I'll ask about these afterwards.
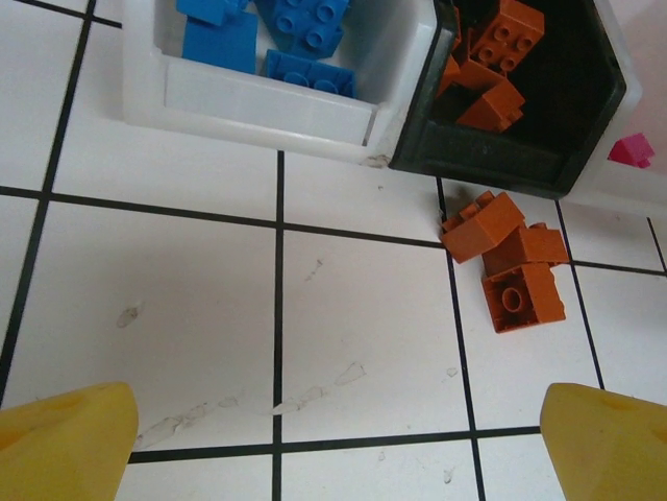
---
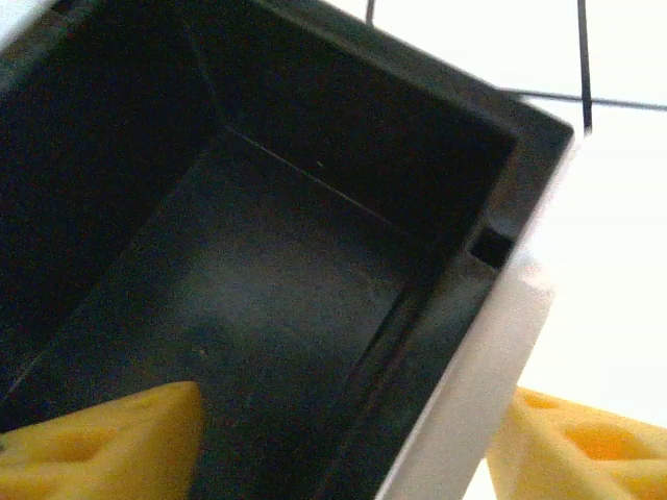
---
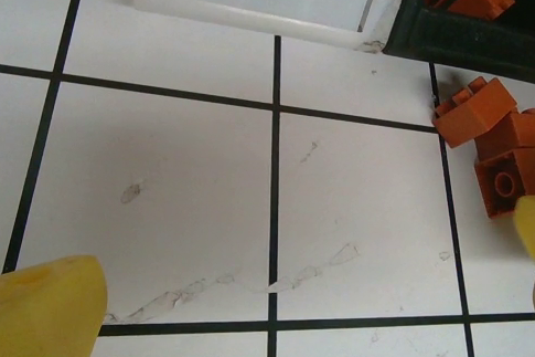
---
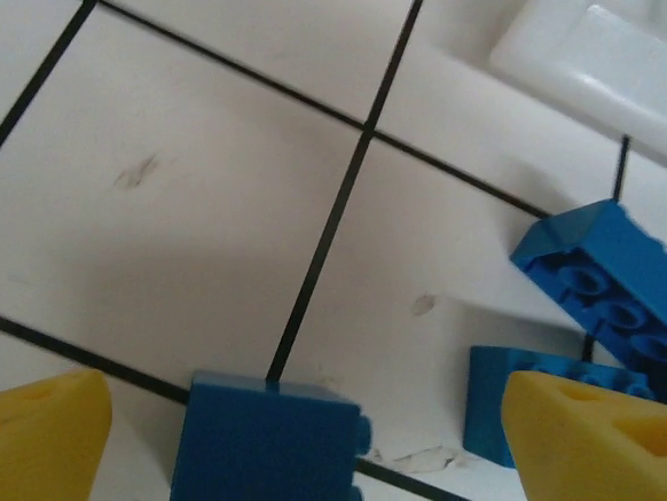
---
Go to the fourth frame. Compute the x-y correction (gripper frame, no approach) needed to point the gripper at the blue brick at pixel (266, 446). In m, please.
0.008 metres to the left and 0.015 metres down

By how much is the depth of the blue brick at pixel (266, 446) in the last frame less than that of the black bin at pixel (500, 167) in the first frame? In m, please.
0.125 metres

